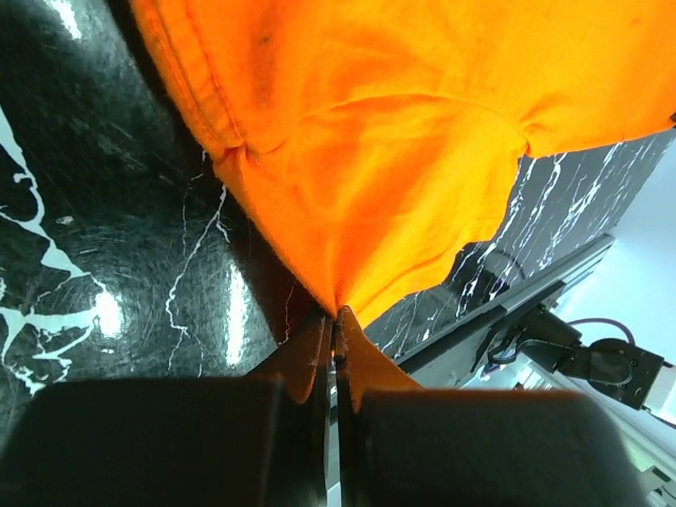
- The point at 387,276 or the point at 624,386: which one is farther away from the camera?
- Given the point at 387,276 and the point at 624,386, the farther one from the lens is the point at 624,386.
- Is the distance from the camera to the point at 405,164 smaller than the distance from the camera to the point at 66,277?
- No.
- Give the depth of the point at 511,283 relative to the camera.
- The point at 511,283 has a depth from the camera of 422 millimetres.
